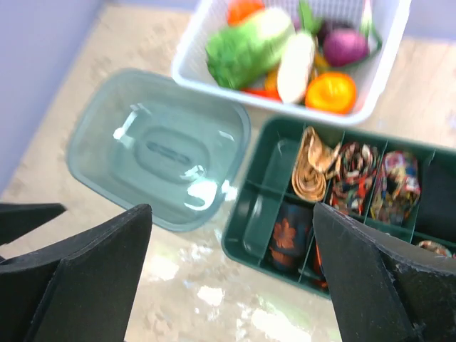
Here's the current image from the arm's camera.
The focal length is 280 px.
What is the real-world size of the fabric near (396,192) at its longest?
Answer:
Estimated 10.6 cm.
Tell me the distance from the viewpoint to the green tray.
Answer:
44.4 cm, roughly.
